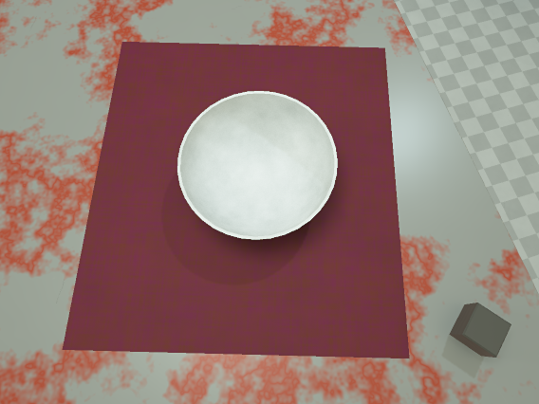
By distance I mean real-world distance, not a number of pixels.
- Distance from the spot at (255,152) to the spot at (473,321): 29.8 cm
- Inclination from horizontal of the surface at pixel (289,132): 52°
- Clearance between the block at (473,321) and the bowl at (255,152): 18.4 cm
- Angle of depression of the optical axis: 74°
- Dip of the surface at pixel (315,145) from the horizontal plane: 62°
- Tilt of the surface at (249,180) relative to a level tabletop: 0°
